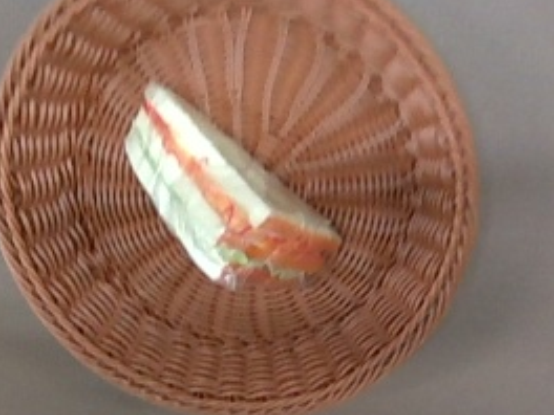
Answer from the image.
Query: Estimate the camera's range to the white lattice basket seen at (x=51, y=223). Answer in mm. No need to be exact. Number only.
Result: not in the image
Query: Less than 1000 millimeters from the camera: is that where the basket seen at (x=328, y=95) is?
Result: yes
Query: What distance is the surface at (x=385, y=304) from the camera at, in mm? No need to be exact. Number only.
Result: 530
